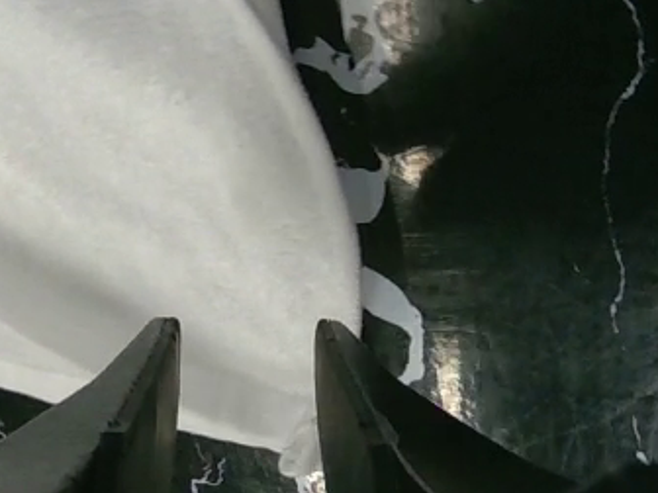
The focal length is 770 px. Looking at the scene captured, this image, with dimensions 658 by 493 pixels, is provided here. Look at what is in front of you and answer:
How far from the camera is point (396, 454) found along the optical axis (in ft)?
0.277

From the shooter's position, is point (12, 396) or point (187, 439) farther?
point (12, 396)

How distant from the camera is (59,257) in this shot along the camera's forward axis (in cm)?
21.1

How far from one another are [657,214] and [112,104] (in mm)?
113

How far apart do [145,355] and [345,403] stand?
1.38 inches

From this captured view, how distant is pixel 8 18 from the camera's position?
0.167m

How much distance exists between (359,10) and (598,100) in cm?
4.5

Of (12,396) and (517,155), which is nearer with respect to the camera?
(517,155)

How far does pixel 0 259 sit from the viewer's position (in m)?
0.222

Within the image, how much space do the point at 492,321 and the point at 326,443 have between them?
5.3 centimetres

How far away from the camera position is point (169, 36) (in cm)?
15.3

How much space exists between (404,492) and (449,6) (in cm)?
9.0

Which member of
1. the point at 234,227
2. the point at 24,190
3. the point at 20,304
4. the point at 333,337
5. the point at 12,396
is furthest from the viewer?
the point at 12,396

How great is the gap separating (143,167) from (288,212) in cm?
3.7

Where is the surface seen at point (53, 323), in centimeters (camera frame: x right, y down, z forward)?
(-8.4, 2.4, 22.7)

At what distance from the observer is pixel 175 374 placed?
14.1 cm

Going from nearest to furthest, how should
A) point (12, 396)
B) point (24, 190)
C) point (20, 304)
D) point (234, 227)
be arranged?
point (234, 227) → point (24, 190) → point (20, 304) → point (12, 396)

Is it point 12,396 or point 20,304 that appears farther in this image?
point 12,396

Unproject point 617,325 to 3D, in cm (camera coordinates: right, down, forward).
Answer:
(5.6, 1.6, 15.6)

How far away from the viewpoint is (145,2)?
0.494 feet

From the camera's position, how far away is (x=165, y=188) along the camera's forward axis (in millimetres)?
178

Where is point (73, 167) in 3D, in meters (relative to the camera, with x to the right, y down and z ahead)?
(-0.064, -0.020, 0.188)

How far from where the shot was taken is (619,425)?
0.170m
